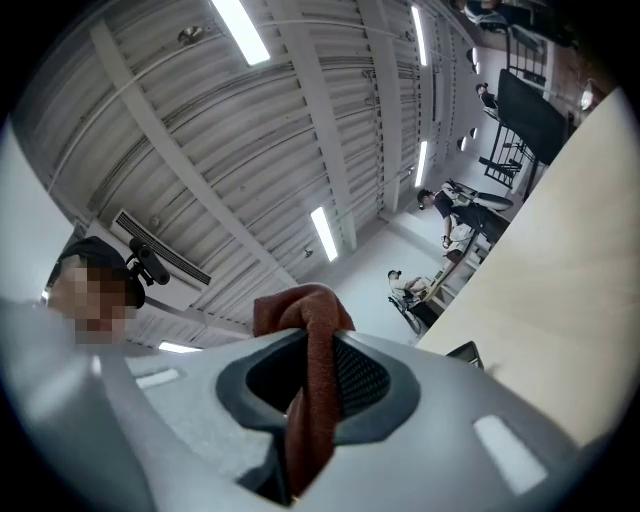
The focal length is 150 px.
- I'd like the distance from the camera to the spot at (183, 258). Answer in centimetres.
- 149.6 cm
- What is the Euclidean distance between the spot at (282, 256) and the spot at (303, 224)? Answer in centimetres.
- 75.5 cm
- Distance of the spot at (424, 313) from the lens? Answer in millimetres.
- 2137 mm
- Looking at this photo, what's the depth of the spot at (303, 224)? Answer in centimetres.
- 277.4 cm
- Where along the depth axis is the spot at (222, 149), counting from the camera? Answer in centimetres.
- 133.2 cm
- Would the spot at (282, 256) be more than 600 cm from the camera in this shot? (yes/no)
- no
